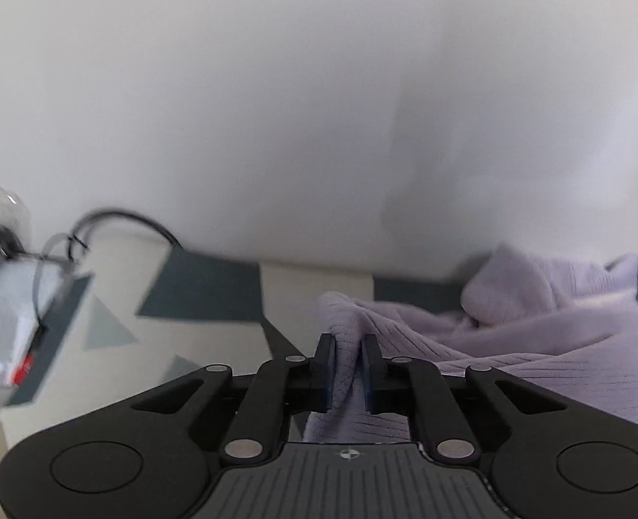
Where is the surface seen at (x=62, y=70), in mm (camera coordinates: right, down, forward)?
(-225, -161, 224)

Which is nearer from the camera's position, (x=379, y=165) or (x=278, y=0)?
(x=278, y=0)

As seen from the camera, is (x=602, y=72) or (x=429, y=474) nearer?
(x=429, y=474)

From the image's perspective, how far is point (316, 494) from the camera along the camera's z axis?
0.050 meters

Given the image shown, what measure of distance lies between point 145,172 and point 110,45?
0.373ft

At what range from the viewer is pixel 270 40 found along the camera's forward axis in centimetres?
20.6

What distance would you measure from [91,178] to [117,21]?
0.146 meters

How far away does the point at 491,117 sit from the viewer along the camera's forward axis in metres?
0.211

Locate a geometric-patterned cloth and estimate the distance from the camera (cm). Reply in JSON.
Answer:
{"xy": [211, 286], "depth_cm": 28.5}

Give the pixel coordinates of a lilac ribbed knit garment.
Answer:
(590, 364)

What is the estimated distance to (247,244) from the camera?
0.993 ft

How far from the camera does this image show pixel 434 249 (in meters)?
0.277

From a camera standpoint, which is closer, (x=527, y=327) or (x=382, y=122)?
(x=527, y=327)

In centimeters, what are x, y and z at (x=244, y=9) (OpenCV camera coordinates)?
(-5.1, -16.2, 19.4)

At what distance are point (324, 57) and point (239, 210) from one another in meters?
0.135

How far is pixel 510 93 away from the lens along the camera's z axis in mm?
198

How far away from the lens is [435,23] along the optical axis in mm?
182

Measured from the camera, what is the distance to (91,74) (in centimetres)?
22.7

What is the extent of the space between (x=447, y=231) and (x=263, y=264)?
15.2 cm
